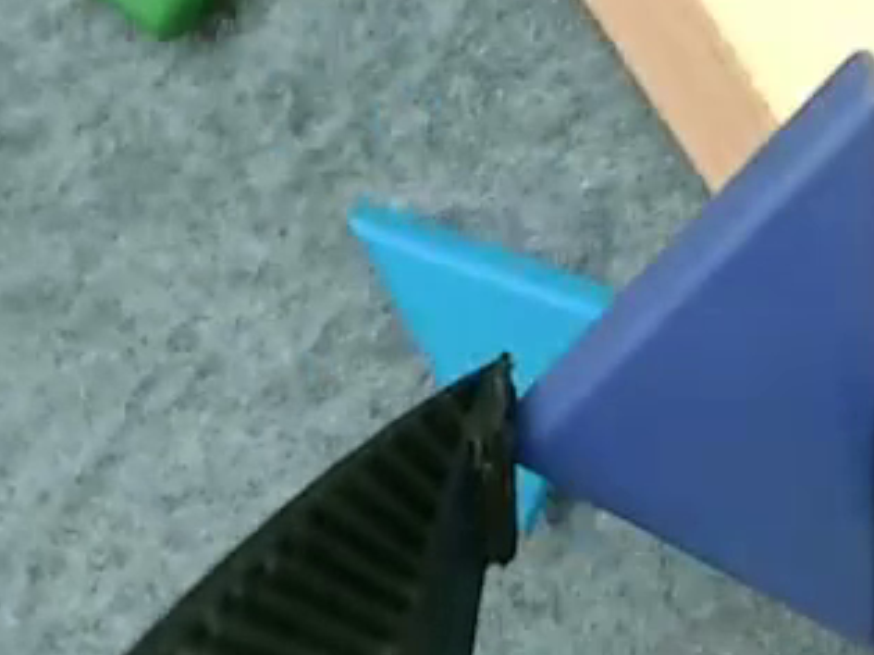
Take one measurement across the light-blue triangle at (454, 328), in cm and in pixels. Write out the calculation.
Actual span ≈ 1.8 cm
Edge pixels: (437, 377), (485, 241)
Apparent span = √((485 − 437)² + (377 − 241)²) = 144 px
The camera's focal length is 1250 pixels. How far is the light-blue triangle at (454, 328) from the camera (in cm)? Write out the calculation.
Distance = focal length × actual span ÷ apparent span = 1250 × 1.8 ÷ 144 = 15.6 cm
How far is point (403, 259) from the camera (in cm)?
15.3
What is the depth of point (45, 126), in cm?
16.4
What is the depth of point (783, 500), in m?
0.127
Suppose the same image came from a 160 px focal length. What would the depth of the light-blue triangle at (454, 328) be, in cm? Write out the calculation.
Distance = focal length × actual span ÷ apparent span = 160 × 1.8 ÷ 144 = 2.0 cm
